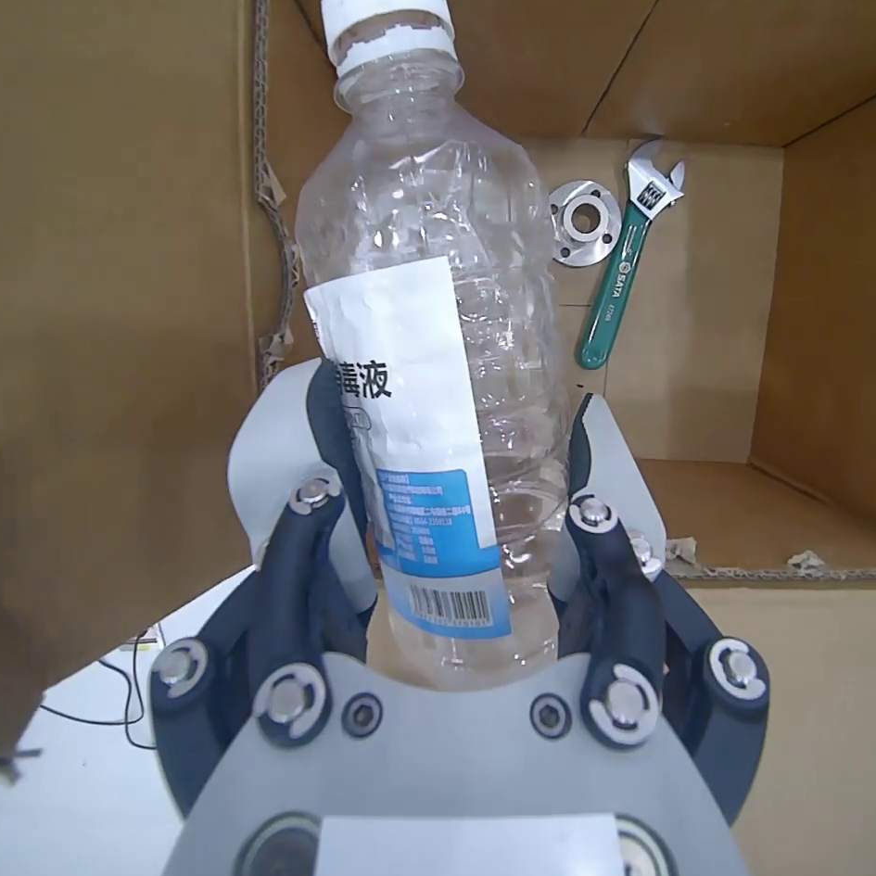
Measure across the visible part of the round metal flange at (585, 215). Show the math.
Real size: about 5.4 cm
Endpoints: (583, 180), (589, 265)
Size in pixels = sqrt((589 - 583)^2 + (265 - 180)^2) = 85 px
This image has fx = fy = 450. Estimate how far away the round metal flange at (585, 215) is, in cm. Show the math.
Distance = focal length * real size / size in pixels = 450 * 5.4 / 85 = 28.6 cm
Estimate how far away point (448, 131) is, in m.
0.091
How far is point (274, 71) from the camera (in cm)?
15.4
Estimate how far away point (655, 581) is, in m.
0.084
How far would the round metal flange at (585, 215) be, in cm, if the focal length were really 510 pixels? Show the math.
Distance = focal length * real size / size in pixels = 510 * 5.4 / 85 = 32.4 cm
